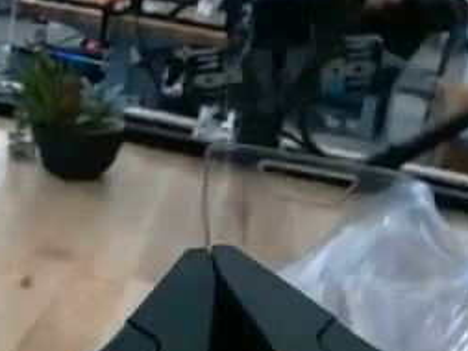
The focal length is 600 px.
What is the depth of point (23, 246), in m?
0.496
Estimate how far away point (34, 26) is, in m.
2.915
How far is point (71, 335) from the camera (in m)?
0.395
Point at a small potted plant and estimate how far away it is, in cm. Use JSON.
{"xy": [69, 108], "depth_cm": 60.2}
